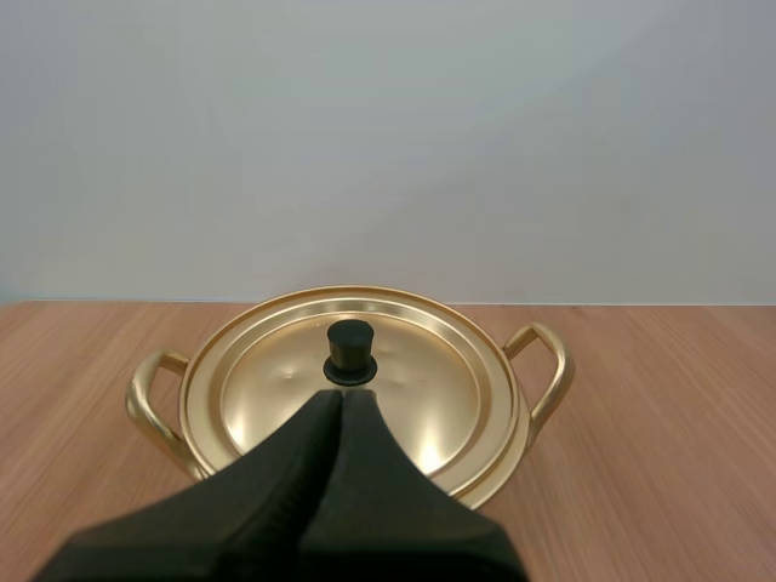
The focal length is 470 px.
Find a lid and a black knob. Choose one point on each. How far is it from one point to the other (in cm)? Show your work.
Lid: at (440, 378), depth ~ 24.5 cm
Black knob: at (352, 366), depth ~ 23.1 cm
Difference across the image ~ 4.5 cm
Depth difference = 24.5 - 23.1 = 1.4 cm
Straight-line distance = sqrt(difference across the image**2 + depth difference**2) = sqrt(4.5**2 + 1.4**2) = 4.7 cm
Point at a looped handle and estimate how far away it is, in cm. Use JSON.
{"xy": [524, 336], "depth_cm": 26.1}
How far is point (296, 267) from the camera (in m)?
0.426
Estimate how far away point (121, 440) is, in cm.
29.2
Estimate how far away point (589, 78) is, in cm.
35.2
